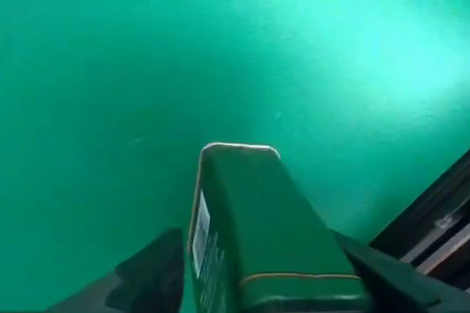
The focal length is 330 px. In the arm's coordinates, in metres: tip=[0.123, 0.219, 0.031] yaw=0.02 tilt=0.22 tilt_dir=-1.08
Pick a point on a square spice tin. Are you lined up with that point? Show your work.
Square spice tin: at (246, 204)
Where the gripper would land: (236, 179)
Gap right in the picture ≈ -0.004 m
Gap up in the picture ≈ 0.020 m (measured in the arm's xy plane; from this camera angle, the point appears below the landing spot)
Picture right, in the arm's axes = (cos(yaw), sin(yaw)) = (cos(0.02), sin(0.02)) = (1.000, 0.020)
Picture up, in the arm's axes = (-sin(yaw), cos(yaw)) = (-0.020, 1.000)
Move = gap right × picture right + gap up × picture up = -0.004 × (1.000, 0.020) + 0.020 × (-0.020, 1.000) = (-0.004, 0.020) m
Target = tip + move = (0.123, 0.219) + (-0.004, 0.020) = (0.119, 0.239) m
Distance to move = √((-0.004)² + 0.020²) = 0.02040 m
Lined up (within 0.02 m)? 0.02040 ≥ 0.02, so no
